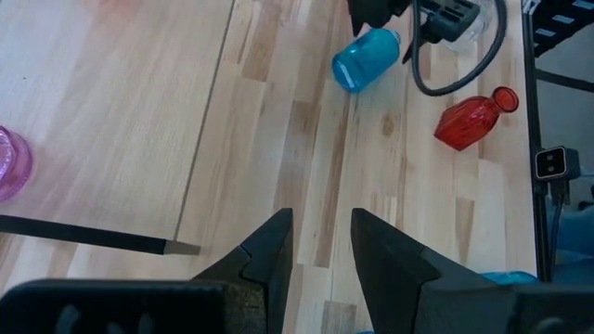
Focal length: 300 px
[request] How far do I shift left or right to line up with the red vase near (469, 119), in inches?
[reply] 9 right
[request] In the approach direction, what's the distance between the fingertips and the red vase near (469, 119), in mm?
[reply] 327
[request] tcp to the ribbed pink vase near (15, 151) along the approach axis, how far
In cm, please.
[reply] 12
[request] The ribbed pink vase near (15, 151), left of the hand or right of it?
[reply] left
